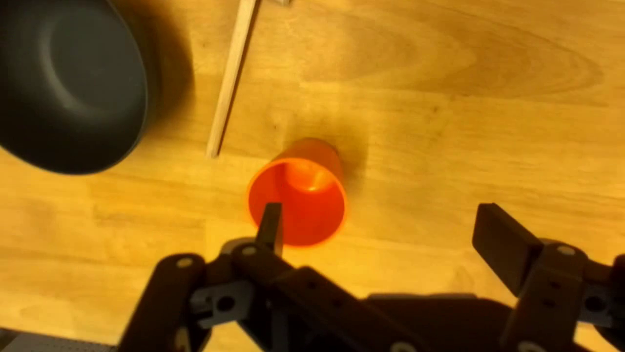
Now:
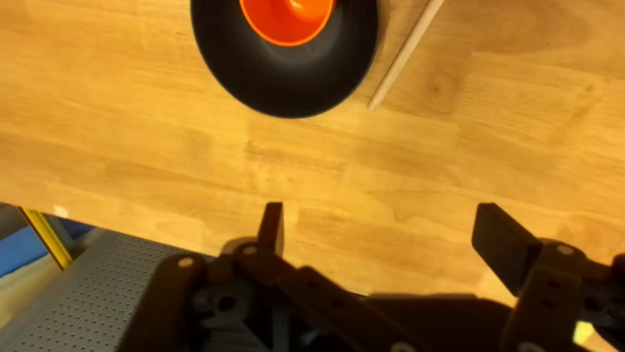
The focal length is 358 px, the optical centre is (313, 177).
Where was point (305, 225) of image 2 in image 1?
hidden
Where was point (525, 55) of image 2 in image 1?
[357, 79]
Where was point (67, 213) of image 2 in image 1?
out of view
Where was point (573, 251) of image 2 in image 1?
on the gripper
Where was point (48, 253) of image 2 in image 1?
out of view
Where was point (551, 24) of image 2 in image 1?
[373, 43]
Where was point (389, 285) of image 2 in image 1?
out of view
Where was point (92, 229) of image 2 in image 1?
hidden
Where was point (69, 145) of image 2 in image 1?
out of view
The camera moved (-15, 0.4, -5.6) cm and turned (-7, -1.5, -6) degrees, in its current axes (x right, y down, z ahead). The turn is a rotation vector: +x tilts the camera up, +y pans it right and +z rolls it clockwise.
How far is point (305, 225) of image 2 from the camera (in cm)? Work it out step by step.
Same point in image 1: hidden, so can't triangulate
Depth by eye ≈ 51.3 cm
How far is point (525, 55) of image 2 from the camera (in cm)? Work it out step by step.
Same point in image 1: (357, 79)
Lens distortion: small
Without the rotation = (357, 79) rotated by (7, 1.5, 6) degrees = (381, 36)
Shift in x = 381 - 525 = -144 px
Pixels from centre = 381 - 313 = 68 px
Depth = (focal length × move right - pixels from centre × move ahead) / shift = (358 × (-15) - 68 × (-5.6)) / (-144) = (-5370 - (-380.8)) / (-144) = -4989.2 / (-144) = 34.6 cm
